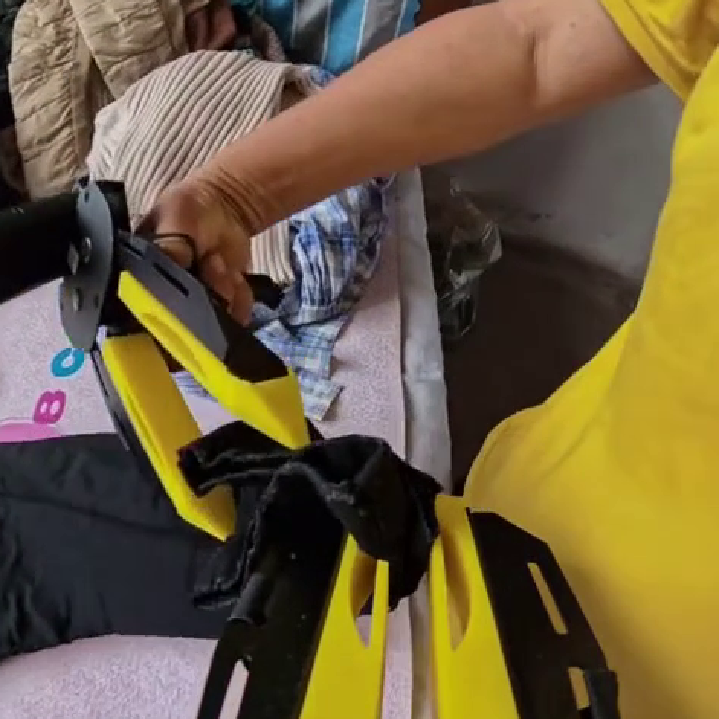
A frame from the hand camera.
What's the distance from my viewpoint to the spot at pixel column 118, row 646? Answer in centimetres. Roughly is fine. 25
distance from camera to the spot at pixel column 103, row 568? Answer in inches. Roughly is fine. 11
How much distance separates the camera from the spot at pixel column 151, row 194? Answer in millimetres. 410
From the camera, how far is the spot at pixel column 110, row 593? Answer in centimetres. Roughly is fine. 27
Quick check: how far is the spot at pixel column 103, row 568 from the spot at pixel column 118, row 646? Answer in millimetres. 64
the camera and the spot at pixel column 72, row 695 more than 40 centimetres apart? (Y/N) N
